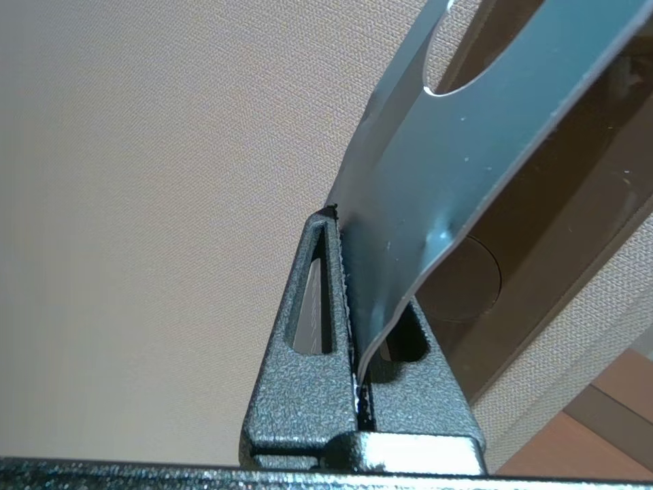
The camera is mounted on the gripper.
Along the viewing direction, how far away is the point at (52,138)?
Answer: 26.5 centimeters
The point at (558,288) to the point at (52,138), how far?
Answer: 28.8 centimeters
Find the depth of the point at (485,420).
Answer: 19.0 centimeters
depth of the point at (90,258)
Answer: 28.4 centimeters
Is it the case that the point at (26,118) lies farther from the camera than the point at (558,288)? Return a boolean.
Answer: true
